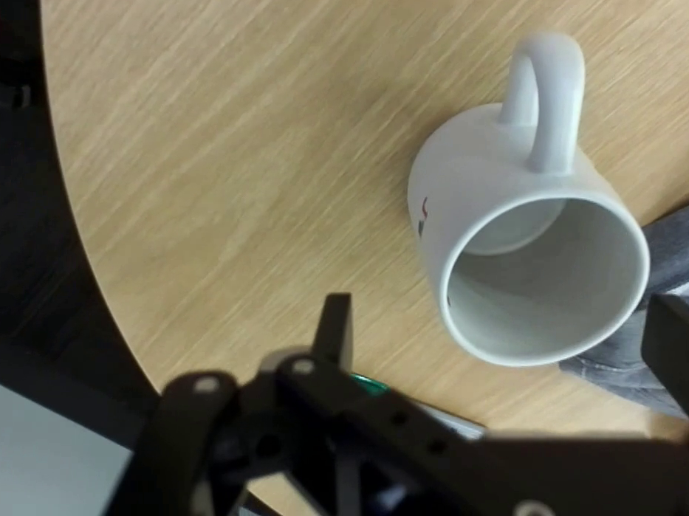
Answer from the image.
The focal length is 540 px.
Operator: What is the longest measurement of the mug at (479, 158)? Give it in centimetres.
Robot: 13.1
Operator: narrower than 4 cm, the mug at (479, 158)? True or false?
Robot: false
